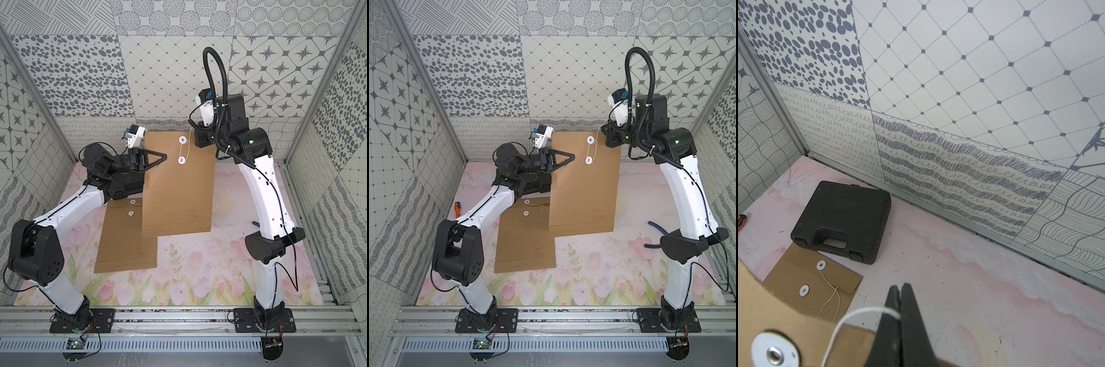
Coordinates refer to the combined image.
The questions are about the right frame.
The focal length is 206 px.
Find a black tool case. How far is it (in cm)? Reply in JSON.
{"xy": [841, 219], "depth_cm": 55.5}
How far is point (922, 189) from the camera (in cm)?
61.7
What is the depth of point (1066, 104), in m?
0.292
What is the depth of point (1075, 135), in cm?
31.2
